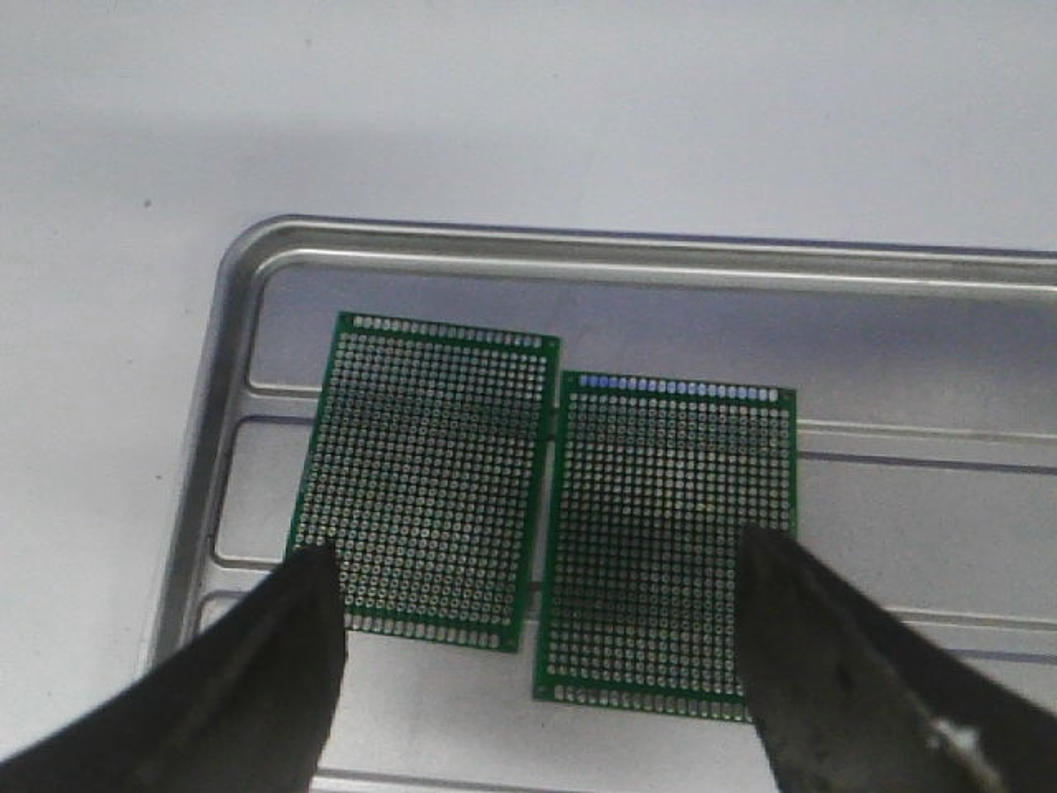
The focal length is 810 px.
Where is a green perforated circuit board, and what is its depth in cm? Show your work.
Position in the image: (669, 463)
Opposite edges: (655, 710), (685, 381)
Apparent size = sqrt((685 - 655)**2 + (710 - 381)**2) = 330 px
True size ~ 8.0 cm
Distance = focal length * true size / apparent size = 810 * 8.0 / 330 = 19.6 cm
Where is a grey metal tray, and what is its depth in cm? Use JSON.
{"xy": [919, 354], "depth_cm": 21.4}
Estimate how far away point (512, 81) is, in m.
0.247
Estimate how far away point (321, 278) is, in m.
0.226
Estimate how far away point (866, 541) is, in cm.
20.0
